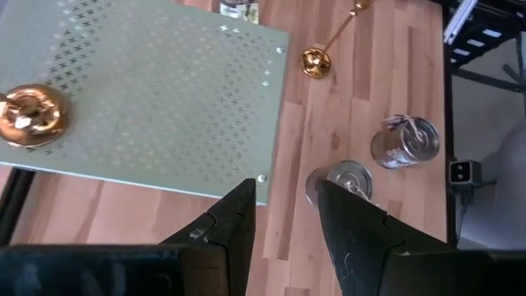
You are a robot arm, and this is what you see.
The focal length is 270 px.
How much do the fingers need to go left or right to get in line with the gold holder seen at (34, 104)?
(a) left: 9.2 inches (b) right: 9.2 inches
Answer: a
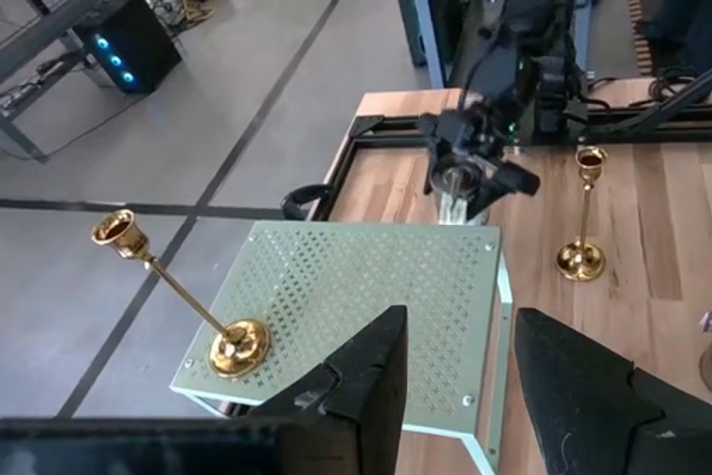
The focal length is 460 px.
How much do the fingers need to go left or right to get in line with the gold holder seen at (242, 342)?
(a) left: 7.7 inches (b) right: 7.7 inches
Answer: a
